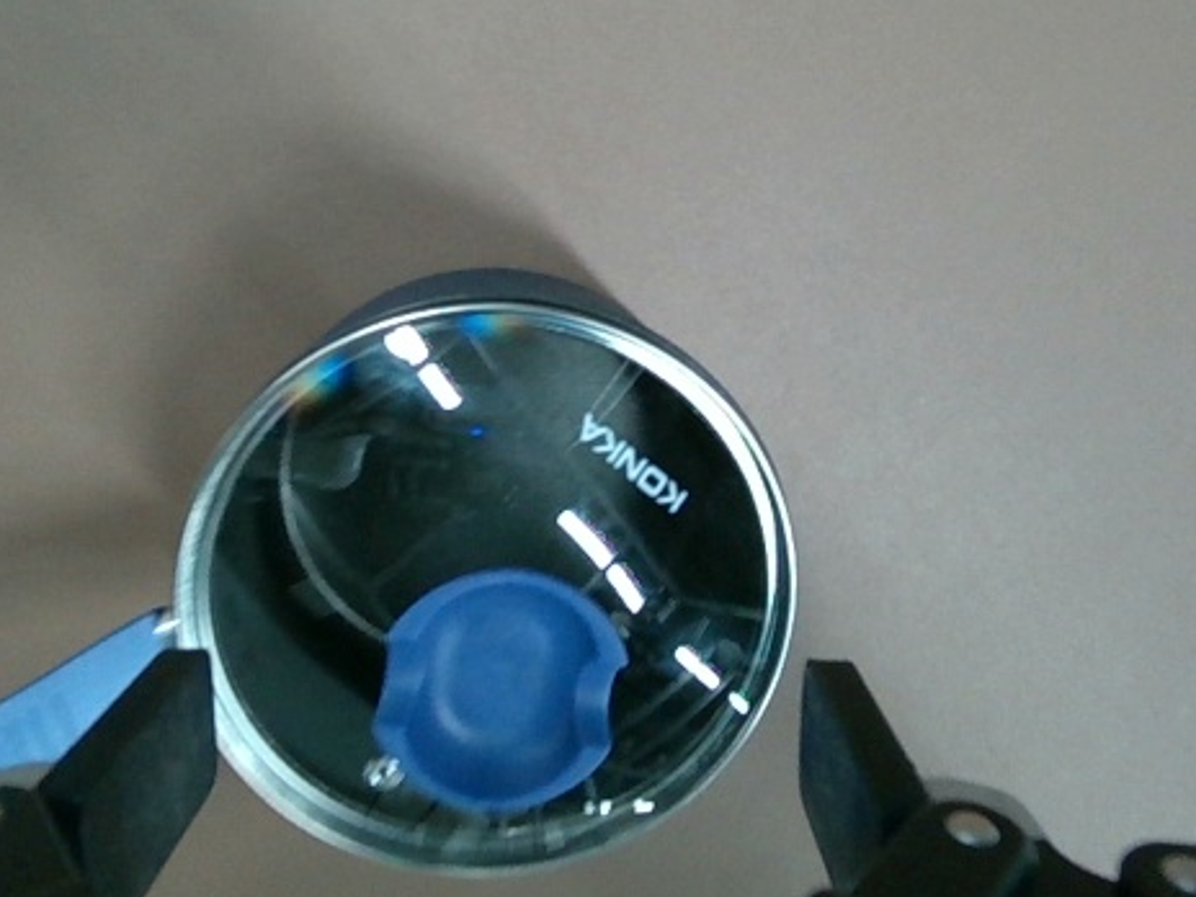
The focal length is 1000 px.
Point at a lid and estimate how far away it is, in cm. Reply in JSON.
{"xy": [488, 578], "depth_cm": 21.9}
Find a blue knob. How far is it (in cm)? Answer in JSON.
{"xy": [503, 661], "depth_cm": 23.0}
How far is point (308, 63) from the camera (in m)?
0.321
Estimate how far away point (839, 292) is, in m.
0.354
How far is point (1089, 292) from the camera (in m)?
0.364
